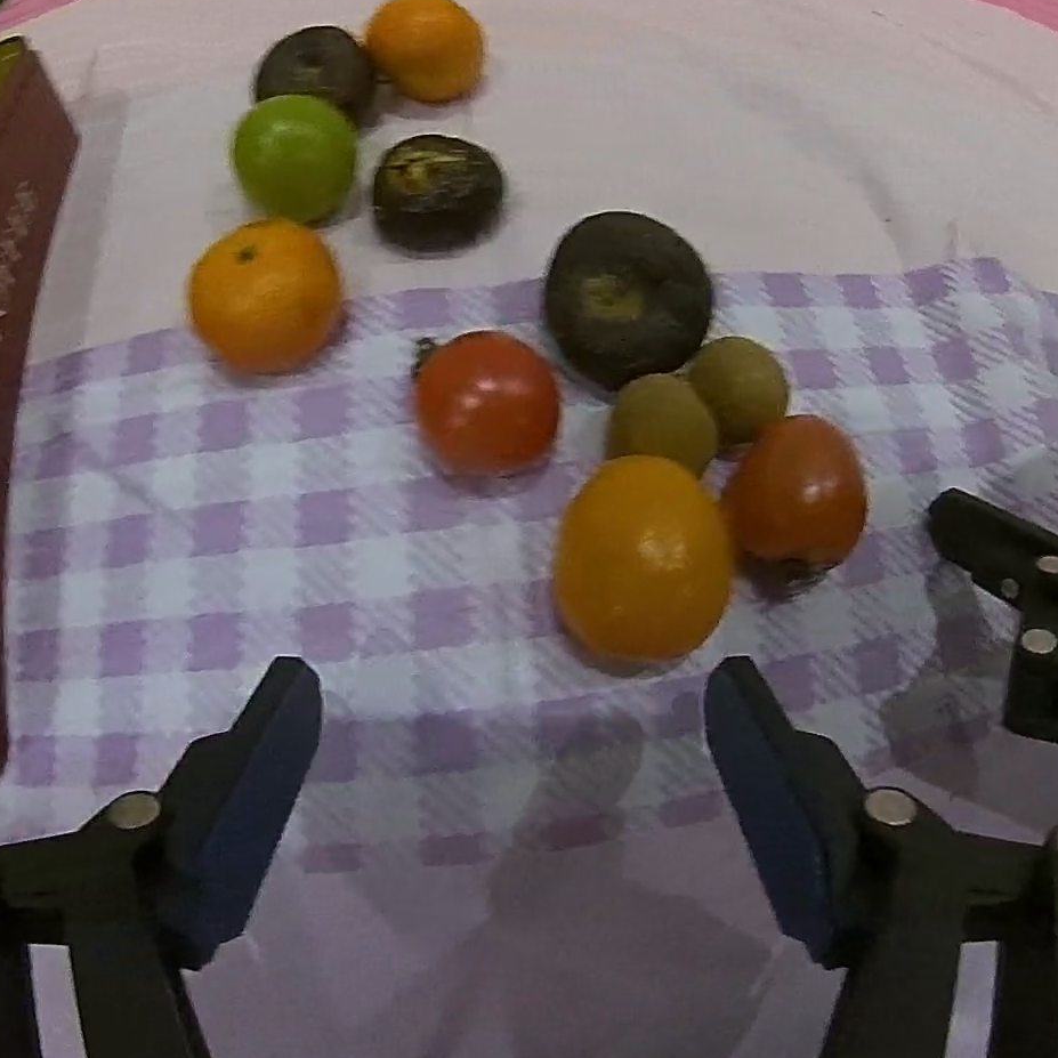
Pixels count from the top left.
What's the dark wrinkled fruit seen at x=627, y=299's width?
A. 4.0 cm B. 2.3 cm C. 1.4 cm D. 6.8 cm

A.

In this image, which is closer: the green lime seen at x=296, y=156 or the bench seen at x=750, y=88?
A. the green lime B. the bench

A.

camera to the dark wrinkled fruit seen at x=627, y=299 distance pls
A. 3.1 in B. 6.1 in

B.

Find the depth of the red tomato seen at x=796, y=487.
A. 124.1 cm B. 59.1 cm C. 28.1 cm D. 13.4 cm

D.

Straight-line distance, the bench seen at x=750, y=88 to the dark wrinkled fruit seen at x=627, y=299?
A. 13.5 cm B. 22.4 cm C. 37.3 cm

A.

